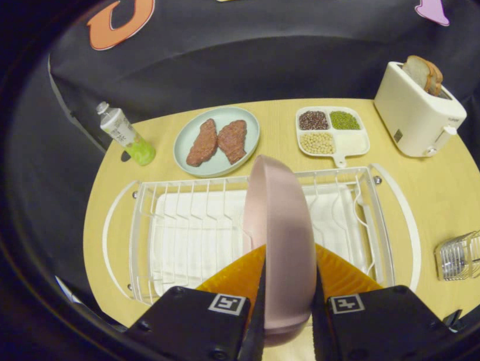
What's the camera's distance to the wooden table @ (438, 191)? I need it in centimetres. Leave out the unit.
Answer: 24.0
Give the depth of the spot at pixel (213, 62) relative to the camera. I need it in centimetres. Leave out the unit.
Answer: 43.9
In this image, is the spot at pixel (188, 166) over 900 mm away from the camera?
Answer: No.
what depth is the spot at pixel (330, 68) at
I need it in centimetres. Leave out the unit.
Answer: 41.8
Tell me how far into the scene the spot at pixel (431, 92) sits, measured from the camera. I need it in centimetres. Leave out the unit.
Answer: 18.8
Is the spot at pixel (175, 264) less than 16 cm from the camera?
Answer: No.
